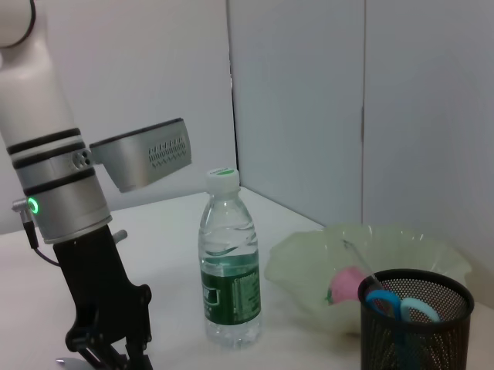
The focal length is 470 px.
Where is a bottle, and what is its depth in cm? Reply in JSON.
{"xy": [231, 263], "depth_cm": 44.3}
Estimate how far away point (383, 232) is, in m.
0.595
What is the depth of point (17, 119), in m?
0.340
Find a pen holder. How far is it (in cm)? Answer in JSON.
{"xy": [412, 331], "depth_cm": 32.3}
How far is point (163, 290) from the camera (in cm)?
59.3
